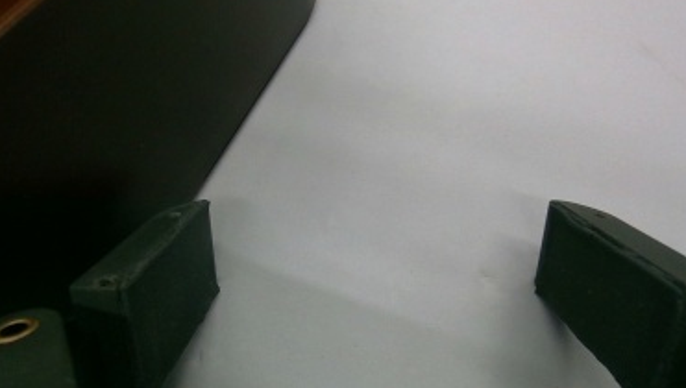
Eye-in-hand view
Prompt: Could you estimate how far the spot at pixel [385, 318] is from the camera?
Response: 4.9 inches

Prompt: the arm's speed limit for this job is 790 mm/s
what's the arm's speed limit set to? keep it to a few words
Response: 790 mm/s

Prompt: Please determine how far apart the spot at pixel [111, 93] and the spot at pixel [620, 115] are.
Response: 6.7 inches

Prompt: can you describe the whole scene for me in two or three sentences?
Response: two dark green gripper jaws reach in from the lower left and lower right over a plain, pale grey surface. a big black shape fills the upper left, with a sliver of reddish brown in the very corner. there's also a green piece with a brass-coloured ring at the bottom left.

Prompt: From this vantage point, how far off is the spot at pixel [276, 87]?
Response: 6.6 inches

Prompt: Tell me if the table at [509, 87] is beyond 3.7 inches from the camera.
Response: yep

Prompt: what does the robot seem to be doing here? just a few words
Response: unclear, nothing's between the jaws

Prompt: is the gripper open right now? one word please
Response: yes

